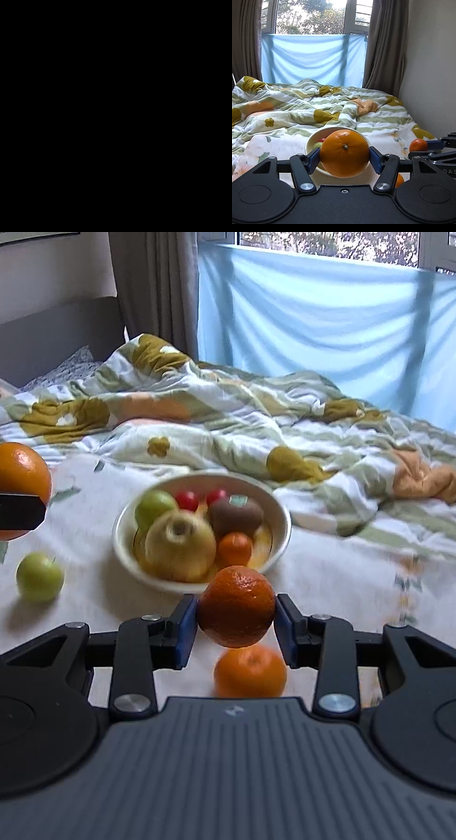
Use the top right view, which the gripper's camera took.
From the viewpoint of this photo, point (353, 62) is 57 inches away.
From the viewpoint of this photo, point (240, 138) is 22 inches away.
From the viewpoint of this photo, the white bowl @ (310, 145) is 14 inches away.
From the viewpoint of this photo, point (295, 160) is 4 inches away.
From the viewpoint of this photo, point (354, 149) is 5 inches away.
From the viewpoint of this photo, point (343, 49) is 54 inches away.
